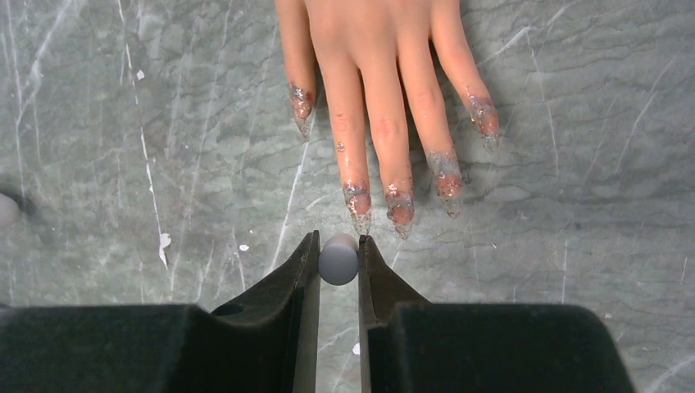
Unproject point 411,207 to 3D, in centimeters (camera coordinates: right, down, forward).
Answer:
(2.9, 0.6, 18.2)

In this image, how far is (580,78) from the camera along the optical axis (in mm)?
154

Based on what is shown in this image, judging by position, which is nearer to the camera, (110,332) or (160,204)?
(110,332)

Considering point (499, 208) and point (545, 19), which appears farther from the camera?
point (499, 208)

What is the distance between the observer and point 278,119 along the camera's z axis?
21.7cm

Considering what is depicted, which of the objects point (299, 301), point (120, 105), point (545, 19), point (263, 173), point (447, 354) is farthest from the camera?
point (120, 105)

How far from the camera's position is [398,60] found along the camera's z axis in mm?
161

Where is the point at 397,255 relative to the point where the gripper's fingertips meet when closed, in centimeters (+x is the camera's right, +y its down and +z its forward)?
(3.2, 1.7, 6.1)

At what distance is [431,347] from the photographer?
3.1 cm

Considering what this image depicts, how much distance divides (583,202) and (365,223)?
0.341ft

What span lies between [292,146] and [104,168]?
0.605ft

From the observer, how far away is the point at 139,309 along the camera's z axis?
34 mm

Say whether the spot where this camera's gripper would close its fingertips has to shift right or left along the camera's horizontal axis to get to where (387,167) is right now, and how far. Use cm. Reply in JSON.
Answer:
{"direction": "right", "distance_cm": 2.2}

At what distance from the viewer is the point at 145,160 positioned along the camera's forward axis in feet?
0.888

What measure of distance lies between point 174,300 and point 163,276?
2.3 cm

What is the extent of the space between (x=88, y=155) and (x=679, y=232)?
39.6 centimetres

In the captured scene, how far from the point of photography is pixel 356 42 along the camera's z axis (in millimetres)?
157

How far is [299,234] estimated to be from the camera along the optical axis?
23.3 centimetres

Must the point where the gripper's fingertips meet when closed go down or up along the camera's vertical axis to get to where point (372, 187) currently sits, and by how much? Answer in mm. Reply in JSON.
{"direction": "up", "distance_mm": 23}

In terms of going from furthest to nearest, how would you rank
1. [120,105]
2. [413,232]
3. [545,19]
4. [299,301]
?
1. [120,105]
2. [413,232]
3. [545,19]
4. [299,301]

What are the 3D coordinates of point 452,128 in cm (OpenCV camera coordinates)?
(5.0, -3.4, 18.0)

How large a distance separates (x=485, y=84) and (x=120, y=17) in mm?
246

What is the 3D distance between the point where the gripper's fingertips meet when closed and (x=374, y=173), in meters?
0.063

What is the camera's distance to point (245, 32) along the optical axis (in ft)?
0.688

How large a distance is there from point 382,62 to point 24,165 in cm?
37.2

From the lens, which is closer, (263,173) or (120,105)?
(263,173)

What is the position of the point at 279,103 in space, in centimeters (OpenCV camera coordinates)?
(-4.5, -5.5, 21.4)
